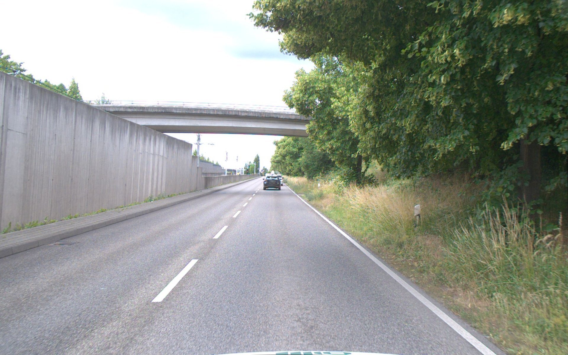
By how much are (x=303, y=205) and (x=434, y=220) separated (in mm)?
15313

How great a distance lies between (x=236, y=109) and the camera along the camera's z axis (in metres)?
37.7

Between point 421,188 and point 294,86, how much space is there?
9.18 meters

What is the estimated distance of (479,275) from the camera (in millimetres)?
6657

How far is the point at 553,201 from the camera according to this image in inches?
387

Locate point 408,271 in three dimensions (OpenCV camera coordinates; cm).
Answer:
(199, 153, 792)

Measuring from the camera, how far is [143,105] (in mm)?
37912

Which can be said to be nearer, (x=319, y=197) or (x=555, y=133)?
(x=555, y=133)

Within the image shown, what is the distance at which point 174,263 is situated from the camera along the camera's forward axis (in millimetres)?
8518

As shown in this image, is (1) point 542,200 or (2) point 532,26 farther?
(1) point 542,200

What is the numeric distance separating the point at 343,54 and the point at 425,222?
392 cm

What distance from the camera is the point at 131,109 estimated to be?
121ft

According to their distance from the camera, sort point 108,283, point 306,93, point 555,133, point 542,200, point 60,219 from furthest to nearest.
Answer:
point 306,93 > point 60,219 > point 542,200 > point 108,283 > point 555,133

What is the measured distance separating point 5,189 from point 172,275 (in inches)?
216

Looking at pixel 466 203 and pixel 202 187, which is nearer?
pixel 466 203

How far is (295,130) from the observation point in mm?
39022

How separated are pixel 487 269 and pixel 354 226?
26.2 feet

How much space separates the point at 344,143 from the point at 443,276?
620 inches

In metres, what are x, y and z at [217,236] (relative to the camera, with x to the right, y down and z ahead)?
(-1.81, 1.50, 12.11)

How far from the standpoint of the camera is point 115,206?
17944mm

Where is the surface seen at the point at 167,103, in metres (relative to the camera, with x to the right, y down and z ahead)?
(-9.64, -5.41, 37.97)

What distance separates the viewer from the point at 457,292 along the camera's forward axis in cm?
665

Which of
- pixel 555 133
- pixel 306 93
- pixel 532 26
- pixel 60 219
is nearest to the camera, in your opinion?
pixel 532 26
